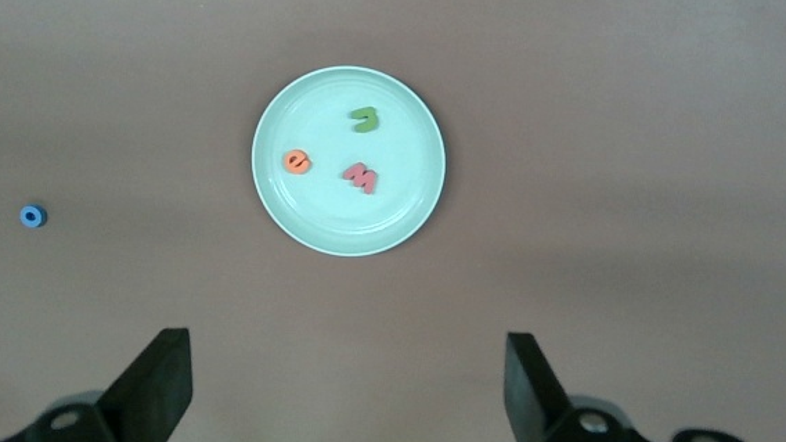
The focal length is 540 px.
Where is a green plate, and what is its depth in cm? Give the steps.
Location: (343, 222)
Opposite edges: (280, 92), (417, 229)
Size in the image = √((417 - 280)² + (229 - 92)²) = 194 px
Physical size ≈ 20.0 cm
Depth = focal length · physical size / size in the image = 540 · 20.0 / 194 = 55.7 cm
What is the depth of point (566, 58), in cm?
53.9
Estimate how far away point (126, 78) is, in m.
0.571
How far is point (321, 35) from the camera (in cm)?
54.9
